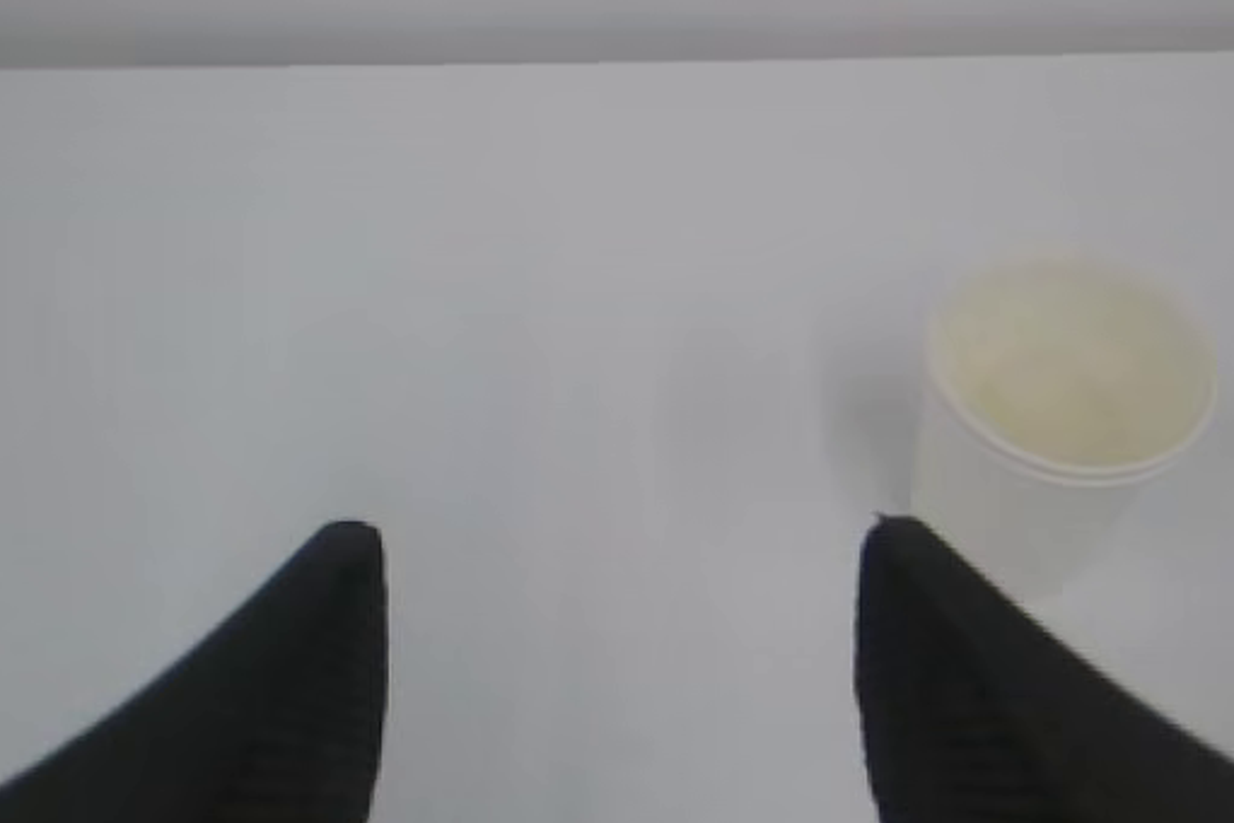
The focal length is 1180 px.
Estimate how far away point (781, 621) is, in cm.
34.7
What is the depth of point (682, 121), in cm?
49.8
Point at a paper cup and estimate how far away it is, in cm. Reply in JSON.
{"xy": [1068, 372], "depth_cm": 32.5}
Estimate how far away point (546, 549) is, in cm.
36.4
